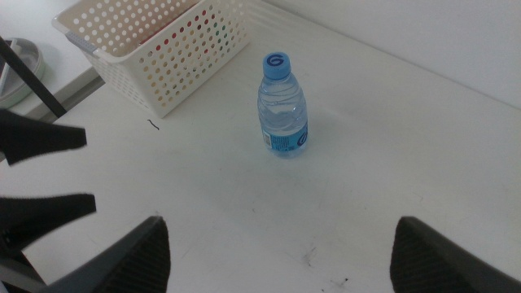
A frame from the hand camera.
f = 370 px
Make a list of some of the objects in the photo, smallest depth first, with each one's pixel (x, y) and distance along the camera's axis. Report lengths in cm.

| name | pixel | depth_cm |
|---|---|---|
| blue plastic water bottle | [281, 101] | 44.2 |
| white plastic basket | [155, 53] | 51.2 |

